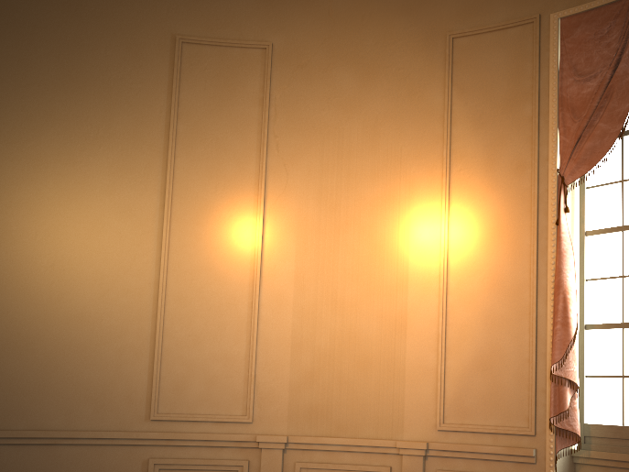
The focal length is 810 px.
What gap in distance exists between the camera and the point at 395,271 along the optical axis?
5.72 meters

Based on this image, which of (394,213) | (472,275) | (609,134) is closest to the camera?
(609,134)

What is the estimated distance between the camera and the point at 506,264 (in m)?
5.31

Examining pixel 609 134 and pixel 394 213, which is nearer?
pixel 609 134

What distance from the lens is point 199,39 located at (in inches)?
247

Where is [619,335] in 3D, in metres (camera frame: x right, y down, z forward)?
(1.91, 0.62, 4.92)

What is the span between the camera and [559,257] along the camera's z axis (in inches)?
195

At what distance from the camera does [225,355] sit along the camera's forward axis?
5.87 metres

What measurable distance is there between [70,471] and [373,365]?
7.12 feet

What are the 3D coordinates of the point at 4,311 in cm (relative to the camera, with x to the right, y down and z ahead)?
(-206, 51, 567)

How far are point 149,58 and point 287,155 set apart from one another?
48.3 inches

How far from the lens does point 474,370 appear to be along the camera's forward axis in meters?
5.31

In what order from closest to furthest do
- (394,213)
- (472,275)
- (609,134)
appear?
(609,134) < (472,275) < (394,213)

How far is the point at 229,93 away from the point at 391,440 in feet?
9.23

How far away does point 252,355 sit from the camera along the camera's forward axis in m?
5.84

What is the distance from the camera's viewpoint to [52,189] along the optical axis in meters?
5.91

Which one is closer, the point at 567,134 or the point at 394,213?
the point at 567,134

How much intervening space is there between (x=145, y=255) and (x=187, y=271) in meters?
0.31

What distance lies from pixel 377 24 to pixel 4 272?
3.16 meters

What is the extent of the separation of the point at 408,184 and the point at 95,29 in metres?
2.53

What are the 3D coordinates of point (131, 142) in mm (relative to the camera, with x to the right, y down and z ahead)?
(-1307, -666, 6103)

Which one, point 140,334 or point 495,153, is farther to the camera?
point 140,334

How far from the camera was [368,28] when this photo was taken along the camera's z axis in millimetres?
6150
